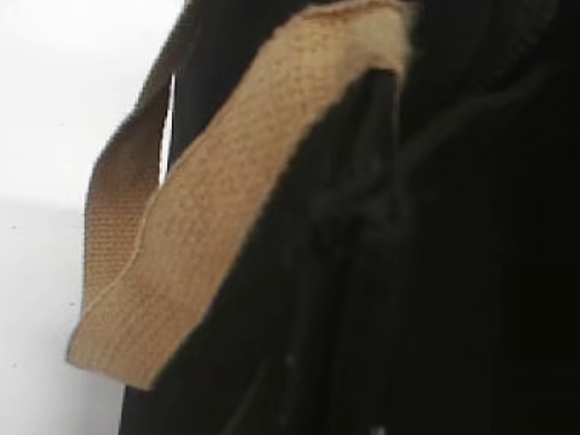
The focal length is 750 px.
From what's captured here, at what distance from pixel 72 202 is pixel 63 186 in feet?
0.06

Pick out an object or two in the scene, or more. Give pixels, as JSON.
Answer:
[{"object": "black fabric", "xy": [551, 254]}]

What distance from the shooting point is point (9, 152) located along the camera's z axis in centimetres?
44.3

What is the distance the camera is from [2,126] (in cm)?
46.7

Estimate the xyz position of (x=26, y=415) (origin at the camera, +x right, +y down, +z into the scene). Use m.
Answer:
(-0.099, 0.074, 0.288)

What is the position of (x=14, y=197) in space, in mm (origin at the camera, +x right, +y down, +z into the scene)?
(-146, -11, 405)

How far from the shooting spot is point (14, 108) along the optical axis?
19.16 inches

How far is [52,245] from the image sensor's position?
0.37 metres

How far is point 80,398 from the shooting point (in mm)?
294

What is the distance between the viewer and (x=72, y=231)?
382 mm

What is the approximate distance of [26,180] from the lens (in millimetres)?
419

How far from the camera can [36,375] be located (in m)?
0.30
